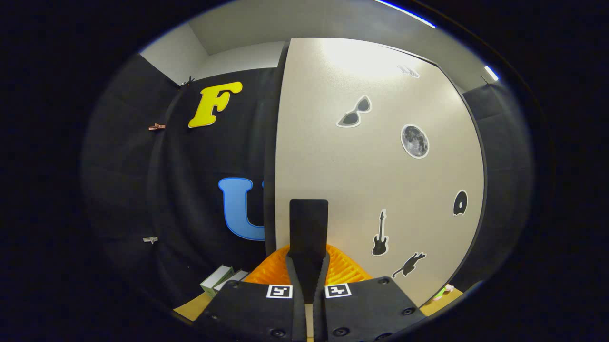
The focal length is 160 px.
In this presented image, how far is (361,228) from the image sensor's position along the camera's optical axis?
0.471 feet

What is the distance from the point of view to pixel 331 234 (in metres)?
0.14

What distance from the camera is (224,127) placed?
0.59m

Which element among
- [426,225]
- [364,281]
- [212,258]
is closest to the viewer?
[364,281]

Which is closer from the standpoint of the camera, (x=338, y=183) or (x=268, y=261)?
(x=268, y=261)

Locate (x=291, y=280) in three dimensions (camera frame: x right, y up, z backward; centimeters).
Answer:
(-0.9, -7.5, -7.3)

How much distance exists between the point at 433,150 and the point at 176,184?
2.936 ft

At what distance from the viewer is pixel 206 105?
0.58 m

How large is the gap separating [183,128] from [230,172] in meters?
0.41

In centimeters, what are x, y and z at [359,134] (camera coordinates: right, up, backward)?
(5.8, 5.0, -15.2)

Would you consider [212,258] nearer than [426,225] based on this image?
No

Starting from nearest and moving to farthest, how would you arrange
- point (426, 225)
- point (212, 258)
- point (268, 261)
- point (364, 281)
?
point (364, 281) → point (268, 261) → point (426, 225) → point (212, 258)

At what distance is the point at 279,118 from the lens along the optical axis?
0.16 m

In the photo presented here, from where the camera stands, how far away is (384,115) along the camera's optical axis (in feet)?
0.50

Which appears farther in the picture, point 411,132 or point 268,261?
point 411,132

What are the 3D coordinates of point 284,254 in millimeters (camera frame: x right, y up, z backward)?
(-19, -80, -117)

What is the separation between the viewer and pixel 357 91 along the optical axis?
0.516 feet

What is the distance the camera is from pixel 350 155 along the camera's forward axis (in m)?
0.15

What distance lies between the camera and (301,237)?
118mm

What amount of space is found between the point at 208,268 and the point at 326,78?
0.96 meters

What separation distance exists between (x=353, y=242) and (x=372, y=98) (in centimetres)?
19.4

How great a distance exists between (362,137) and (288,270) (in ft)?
0.51

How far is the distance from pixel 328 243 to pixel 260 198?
1.613 feet
